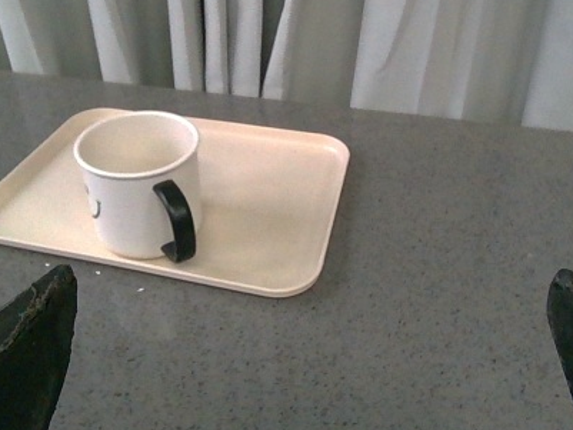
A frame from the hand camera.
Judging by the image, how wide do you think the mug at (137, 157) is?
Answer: 83mm
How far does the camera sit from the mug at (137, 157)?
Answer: 475mm
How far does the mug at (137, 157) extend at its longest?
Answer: 120mm
